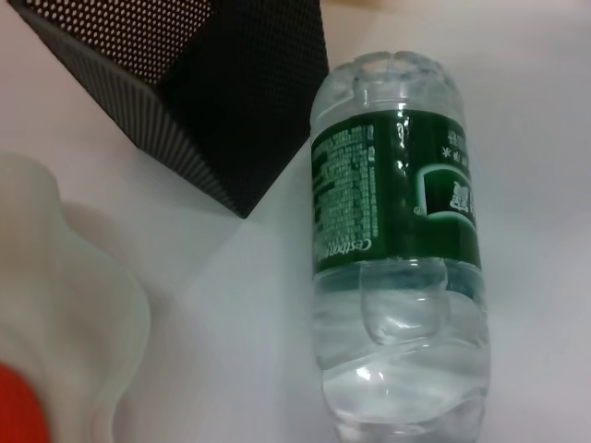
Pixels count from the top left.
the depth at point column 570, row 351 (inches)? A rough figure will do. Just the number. 8
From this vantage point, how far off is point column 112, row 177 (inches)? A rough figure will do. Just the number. 11
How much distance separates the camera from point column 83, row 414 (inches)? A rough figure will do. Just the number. 9
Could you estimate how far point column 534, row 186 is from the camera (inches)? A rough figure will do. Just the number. 9
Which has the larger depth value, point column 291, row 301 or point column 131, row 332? point column 291, row 301
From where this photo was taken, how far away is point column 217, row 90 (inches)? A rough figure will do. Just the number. 7
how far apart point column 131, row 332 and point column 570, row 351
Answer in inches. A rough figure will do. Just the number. 6
